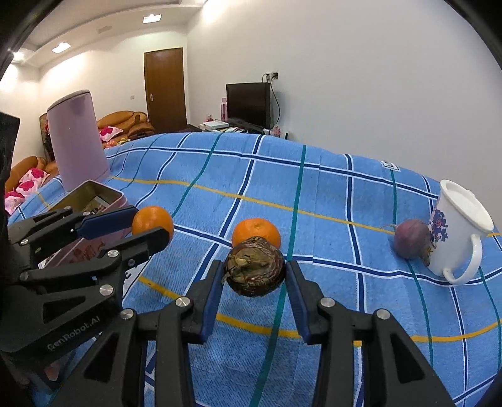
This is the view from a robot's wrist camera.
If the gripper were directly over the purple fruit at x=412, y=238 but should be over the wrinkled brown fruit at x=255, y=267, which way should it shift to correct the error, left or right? left
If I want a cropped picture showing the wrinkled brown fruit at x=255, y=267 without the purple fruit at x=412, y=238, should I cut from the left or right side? right
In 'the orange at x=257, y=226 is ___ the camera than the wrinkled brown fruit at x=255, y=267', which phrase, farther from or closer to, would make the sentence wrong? closer to
